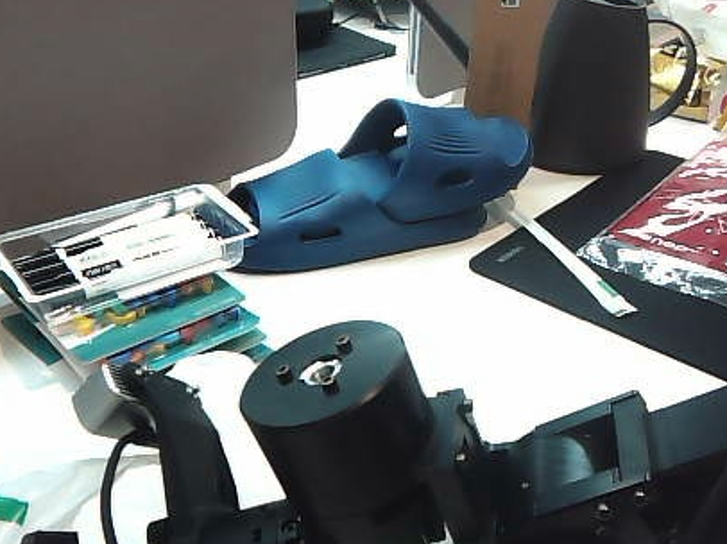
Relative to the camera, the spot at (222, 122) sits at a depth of 785mm.
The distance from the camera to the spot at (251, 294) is 687mm.
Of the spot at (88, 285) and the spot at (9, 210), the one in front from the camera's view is the spot at (88, 285).
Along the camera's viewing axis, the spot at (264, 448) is 268mm out.
